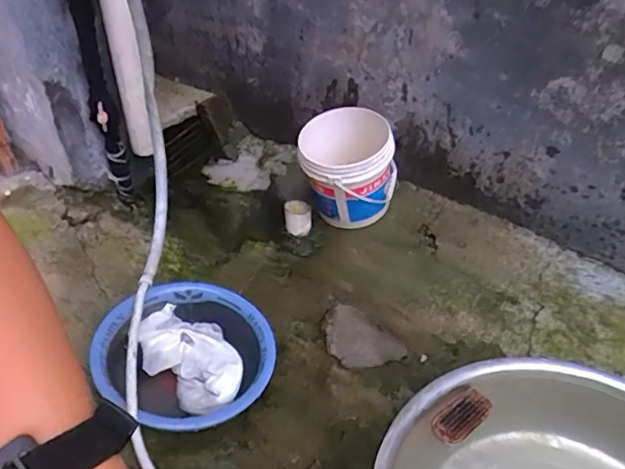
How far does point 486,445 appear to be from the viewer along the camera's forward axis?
39.09 inches

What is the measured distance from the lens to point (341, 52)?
1.525 metres

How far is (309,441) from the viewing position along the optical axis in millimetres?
1073

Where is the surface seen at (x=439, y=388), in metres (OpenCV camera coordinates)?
(0.232, 0.283, 0.974)

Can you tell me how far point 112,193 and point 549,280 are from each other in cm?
118.9

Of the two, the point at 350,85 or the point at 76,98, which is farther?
the point at 350,85

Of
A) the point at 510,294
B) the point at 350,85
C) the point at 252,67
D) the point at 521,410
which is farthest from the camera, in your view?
the point at 252,67

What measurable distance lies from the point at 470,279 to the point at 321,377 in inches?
18.68

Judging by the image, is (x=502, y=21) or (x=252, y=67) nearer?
(x=502, y=21)

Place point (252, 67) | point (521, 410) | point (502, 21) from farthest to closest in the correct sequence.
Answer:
point (252, 67) → point (502, 21) → point (521, 410)

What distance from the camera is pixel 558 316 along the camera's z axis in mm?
1308

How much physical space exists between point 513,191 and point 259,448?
91.1cm

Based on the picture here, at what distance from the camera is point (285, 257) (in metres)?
1.510

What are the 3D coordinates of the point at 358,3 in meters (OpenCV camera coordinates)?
(0.120, -0.605, 1.418)

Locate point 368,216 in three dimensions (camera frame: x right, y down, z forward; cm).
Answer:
(16.0, -5.1, 153.6)

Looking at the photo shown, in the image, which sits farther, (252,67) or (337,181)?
(252,67)

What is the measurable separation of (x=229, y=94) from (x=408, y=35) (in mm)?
762

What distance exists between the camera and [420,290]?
138.3cm

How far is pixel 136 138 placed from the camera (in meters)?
1.421

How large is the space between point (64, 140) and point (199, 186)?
54.1 cm

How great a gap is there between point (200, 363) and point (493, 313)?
28.76 inches

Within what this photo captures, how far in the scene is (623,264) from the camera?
4.397 ft

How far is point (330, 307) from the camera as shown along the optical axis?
135.8 centimetres
